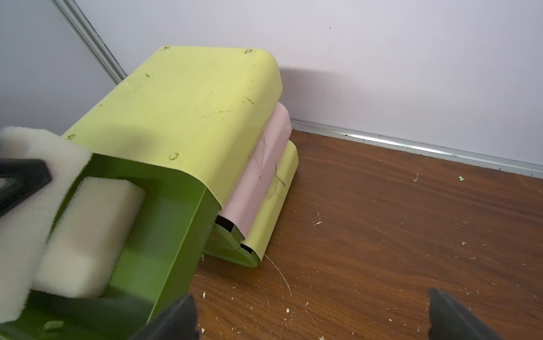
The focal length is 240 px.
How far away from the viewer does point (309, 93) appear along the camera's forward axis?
483 millimetres

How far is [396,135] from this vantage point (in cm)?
45.6

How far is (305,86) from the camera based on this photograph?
475mm

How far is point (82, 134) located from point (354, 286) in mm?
397

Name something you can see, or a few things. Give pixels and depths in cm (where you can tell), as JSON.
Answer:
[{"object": "pulled-out dark green metal drawer", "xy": [168, 235]}, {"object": "pink tier", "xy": [265, 160], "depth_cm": 35.2}]

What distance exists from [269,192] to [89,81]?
2.163 feet

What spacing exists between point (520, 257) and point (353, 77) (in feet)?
1.225

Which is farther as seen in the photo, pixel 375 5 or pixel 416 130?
pixel 416 130

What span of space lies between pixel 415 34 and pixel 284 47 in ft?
0.702

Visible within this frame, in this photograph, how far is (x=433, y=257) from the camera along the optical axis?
351 mm

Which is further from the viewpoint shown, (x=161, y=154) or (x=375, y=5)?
(x=375, y=5)

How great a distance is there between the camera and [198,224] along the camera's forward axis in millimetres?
249

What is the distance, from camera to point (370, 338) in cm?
30.9

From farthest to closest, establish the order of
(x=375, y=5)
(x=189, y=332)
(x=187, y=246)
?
(x=375, y=5), (x=187, y=246), (x=189, y=332)

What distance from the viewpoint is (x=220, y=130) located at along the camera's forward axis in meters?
0.277

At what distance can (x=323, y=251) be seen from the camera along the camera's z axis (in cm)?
39.4

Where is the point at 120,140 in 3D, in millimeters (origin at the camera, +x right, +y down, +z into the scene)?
(-164, -31, 294)

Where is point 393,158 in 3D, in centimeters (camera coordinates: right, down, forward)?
(26.0, -2.3, 48.3)
